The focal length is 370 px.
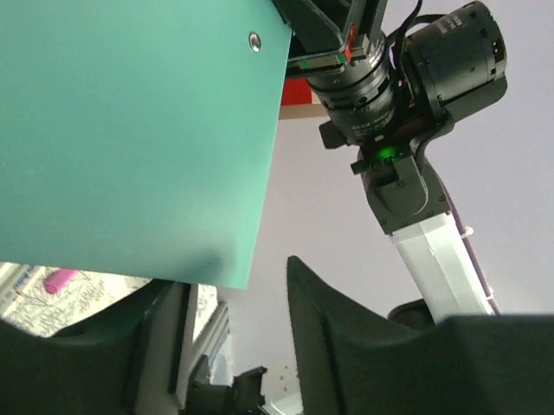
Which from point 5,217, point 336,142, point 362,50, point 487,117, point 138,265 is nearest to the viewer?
point 5,217

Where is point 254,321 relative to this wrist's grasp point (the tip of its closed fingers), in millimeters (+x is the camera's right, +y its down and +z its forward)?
(-43, 258, 758)

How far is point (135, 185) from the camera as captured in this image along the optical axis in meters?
0.115

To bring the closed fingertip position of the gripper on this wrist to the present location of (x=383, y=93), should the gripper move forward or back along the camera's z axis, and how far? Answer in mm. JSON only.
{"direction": "forward", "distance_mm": 122}

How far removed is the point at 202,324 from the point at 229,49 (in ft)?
2.109

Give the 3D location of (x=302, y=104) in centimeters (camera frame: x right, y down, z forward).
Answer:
(3.6, -15.1, 55.1)

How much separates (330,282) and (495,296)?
0.342 m

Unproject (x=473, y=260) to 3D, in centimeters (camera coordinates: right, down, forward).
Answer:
(19.2, 5.2, 38.1)

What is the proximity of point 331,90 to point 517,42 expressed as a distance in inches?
26.91

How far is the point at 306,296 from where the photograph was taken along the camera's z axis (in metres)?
0.098

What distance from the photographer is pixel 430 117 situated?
29.3cm

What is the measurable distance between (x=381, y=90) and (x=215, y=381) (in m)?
0.699

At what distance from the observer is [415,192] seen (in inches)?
11.91

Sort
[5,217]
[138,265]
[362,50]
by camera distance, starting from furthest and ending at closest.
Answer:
[362,50] > [138,265] > [5,217]

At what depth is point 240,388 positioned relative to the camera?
0.575 metres

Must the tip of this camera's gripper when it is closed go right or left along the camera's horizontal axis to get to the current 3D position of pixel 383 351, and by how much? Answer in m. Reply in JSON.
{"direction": "right", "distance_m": 0.028}

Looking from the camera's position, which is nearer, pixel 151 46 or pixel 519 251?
pixel 151 46

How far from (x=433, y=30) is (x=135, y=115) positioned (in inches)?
9.30

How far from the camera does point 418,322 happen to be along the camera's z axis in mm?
471

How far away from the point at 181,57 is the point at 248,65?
1.67 inches

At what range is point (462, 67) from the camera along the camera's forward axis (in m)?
0.264

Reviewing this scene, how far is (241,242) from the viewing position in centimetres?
16.3

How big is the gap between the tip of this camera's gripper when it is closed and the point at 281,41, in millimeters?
110

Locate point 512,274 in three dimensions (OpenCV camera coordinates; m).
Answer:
(0.487, 0.139, 0.809)

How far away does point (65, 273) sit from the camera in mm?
300

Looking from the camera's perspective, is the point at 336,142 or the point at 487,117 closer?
the point at 336,142
